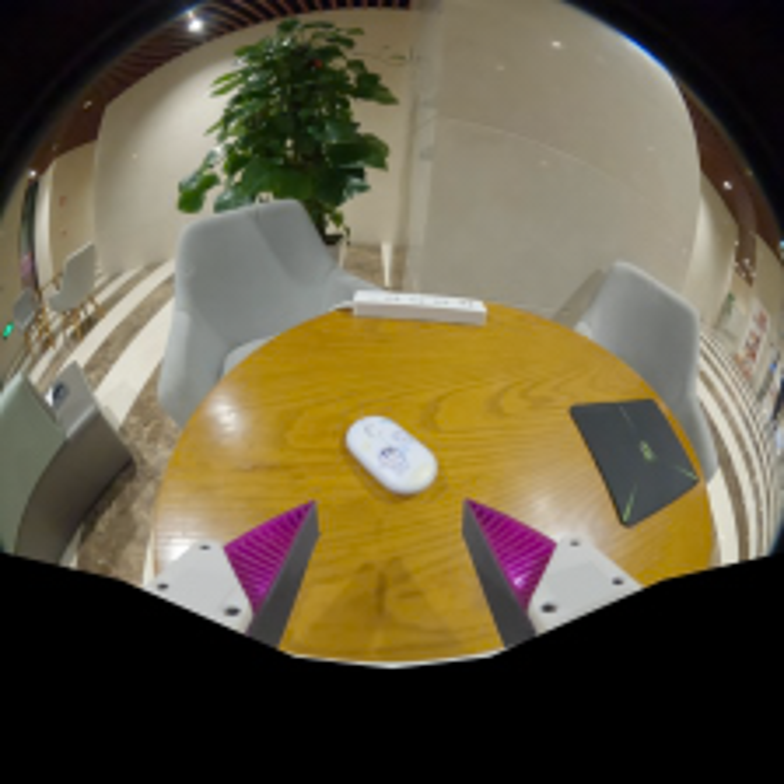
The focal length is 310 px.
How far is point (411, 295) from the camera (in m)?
0.530
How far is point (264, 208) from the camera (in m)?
0.844
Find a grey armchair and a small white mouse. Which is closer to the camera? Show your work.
Grey armchair: pixel (246, 274), depth ≈ 88.8 cm
Small white mouse: pixel (383, 446), depth ≈ 30.5 cm
Depths: 30.5 < 88.8
Closer to the camera: small white mouse
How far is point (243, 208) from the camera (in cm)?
81.2
